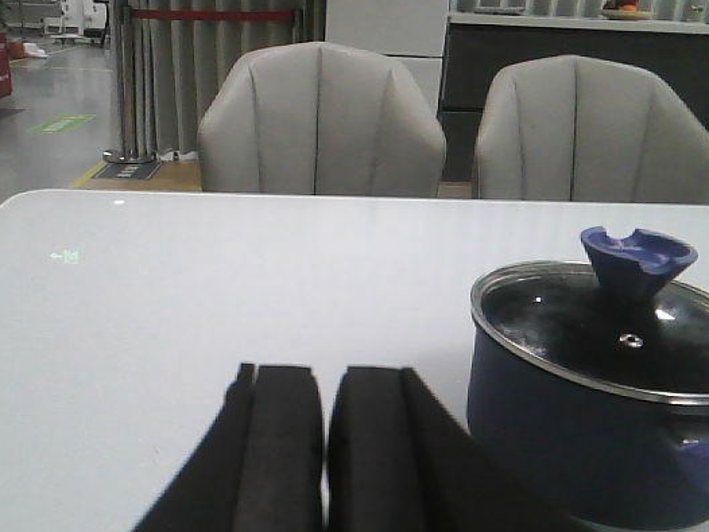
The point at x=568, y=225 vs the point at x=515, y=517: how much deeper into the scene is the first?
Roughly 0.77m
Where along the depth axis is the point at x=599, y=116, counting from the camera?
Roughly 1.38m
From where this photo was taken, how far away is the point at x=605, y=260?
Roughly 0.37m
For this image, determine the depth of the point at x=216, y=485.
Roughly 0.08m
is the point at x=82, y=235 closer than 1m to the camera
Yep
